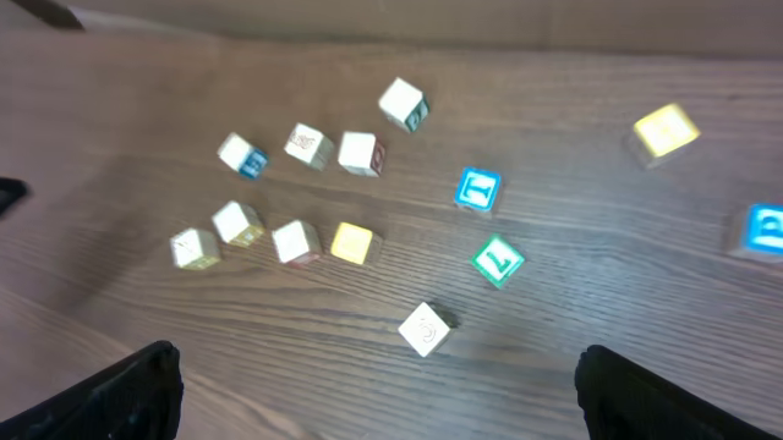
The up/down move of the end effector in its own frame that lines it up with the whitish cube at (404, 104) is 1.8 cm up.
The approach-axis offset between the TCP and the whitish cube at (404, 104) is 28.5 cm.
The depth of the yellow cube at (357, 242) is 33.3 cm.
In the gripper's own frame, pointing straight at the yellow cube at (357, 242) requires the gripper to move down.
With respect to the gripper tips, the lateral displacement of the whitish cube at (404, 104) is 1.2 cm right.
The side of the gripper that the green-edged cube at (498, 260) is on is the right.
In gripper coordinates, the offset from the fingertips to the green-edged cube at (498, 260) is 8.0 cm right, 7.9 cm down and 18.2 cm forward.
